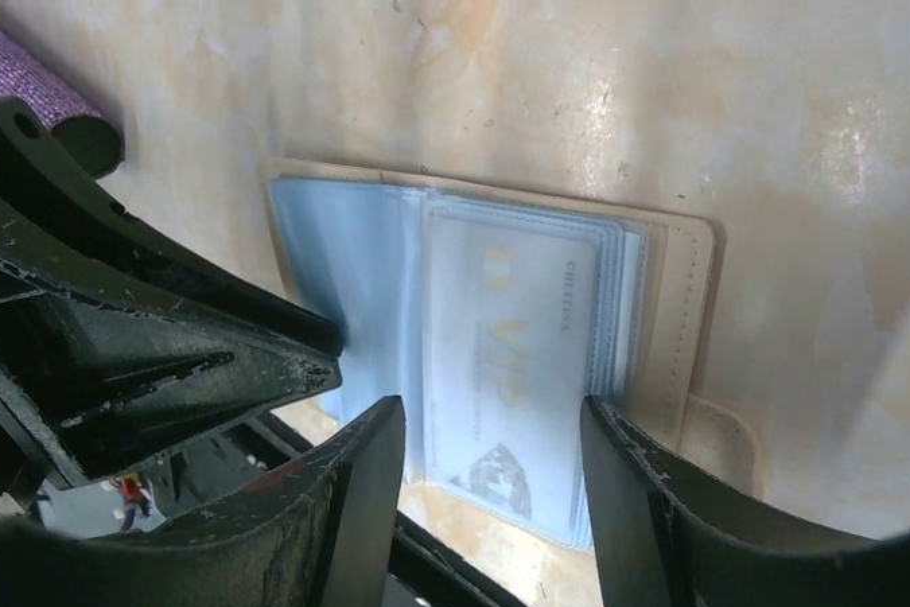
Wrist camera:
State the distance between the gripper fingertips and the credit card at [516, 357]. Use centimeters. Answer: My estimate: 1.9 centimetres.
